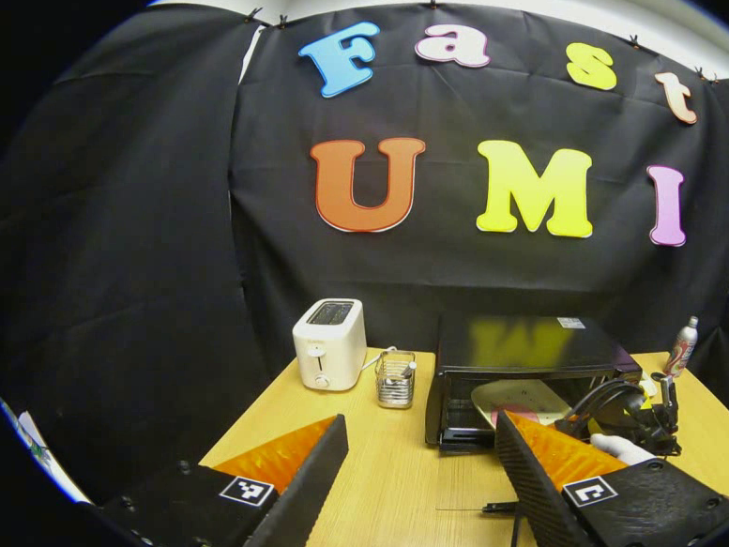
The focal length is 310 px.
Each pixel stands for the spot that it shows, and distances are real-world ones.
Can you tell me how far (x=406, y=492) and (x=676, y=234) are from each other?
1.145 meters

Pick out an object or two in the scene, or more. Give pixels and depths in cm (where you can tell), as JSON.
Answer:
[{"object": "table", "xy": [394, 513], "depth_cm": 30.9}, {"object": "white toaster", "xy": [329, 344], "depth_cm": 59.6}, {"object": "can", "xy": [682, 347], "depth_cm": 41.4}, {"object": "plate", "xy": [516, 401], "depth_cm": 44.6}, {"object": "small wire basket", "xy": [395, 379]}]

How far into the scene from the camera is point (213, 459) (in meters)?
0.401

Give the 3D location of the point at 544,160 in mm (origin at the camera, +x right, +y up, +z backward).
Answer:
(497, 389, -699)

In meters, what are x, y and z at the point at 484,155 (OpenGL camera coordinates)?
(0.320, 0.391, -0.742)

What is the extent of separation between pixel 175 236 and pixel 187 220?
0.063 metres

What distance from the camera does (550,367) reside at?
0.356 metres

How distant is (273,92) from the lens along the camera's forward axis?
788 millimetres

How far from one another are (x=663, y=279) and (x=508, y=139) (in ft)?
2.445

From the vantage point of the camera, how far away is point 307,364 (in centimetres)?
62.1

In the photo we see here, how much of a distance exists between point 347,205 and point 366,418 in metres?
0.642

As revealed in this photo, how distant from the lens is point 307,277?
0.915 meters

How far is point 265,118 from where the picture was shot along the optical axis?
809 mm

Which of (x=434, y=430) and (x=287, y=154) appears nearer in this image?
(x=434, y=430)

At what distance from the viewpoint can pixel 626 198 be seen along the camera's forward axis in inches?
24.80

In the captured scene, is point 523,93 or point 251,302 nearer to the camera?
point 523,93

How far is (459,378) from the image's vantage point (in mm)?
385
